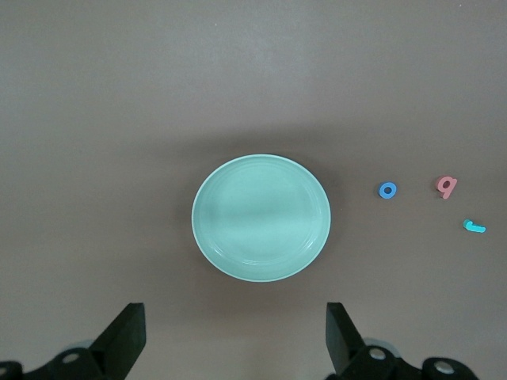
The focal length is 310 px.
The green plate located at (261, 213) is located 294 millimetres from the end effector's fingertips.
